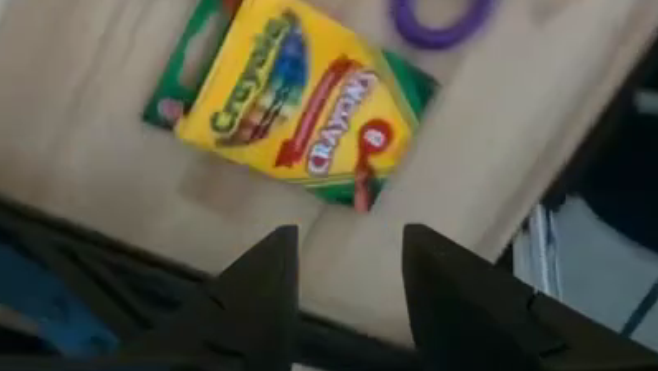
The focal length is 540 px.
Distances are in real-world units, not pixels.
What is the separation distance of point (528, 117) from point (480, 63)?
4.6 cm

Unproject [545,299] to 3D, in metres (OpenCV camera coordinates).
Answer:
(0.029, 0.015, 0.075)

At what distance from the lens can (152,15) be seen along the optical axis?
0.644ft

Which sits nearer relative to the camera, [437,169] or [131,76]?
[131,76]

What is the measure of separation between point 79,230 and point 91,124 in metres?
0.046

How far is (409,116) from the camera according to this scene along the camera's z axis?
0.791 feet

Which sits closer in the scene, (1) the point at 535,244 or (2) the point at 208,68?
(2) the point at 208,68

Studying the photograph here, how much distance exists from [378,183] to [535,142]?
10.0 cm

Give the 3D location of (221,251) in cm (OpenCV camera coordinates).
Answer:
(-5.0, 3.0, 24.8)

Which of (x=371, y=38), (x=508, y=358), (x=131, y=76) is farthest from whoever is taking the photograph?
(x=371, y=38)

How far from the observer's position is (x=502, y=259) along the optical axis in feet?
1.043

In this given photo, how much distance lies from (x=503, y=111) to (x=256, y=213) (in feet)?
0.446

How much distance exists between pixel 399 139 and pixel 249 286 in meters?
0.176

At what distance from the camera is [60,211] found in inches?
8.43

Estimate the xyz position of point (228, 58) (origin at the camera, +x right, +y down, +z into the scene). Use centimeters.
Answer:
(-3.9, -4.9, 20.0)

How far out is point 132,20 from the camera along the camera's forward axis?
0.195m

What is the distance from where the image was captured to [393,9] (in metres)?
0.231

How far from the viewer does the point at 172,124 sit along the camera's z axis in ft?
0.694

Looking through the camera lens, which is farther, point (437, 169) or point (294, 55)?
point (437, 169)

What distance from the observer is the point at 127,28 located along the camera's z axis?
0.195 metres

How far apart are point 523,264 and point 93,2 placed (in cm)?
25.7

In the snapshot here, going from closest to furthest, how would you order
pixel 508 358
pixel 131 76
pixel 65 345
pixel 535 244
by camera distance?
1. pixel 508 358
2. pixel 65 345
3. pixel 131 76
4. pixel 535 244

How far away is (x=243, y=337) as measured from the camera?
6.2cm
